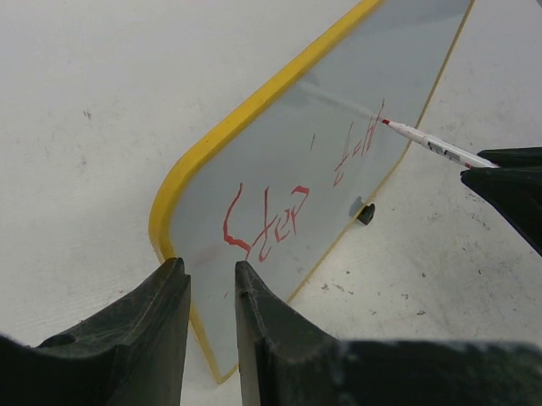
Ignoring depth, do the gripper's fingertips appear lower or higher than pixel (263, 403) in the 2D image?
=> In the 2D image, the gripper's fingertips appear higher than pixel (263, 403).
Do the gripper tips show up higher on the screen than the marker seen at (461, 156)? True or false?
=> False.
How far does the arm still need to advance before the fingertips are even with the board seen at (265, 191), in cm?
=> 5.2 cm in the pointing direction.
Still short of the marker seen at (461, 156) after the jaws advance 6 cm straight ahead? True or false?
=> True.
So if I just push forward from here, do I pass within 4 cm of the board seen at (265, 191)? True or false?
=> True.
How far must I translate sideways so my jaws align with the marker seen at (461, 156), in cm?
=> I'd say 17.6 cm to the right.
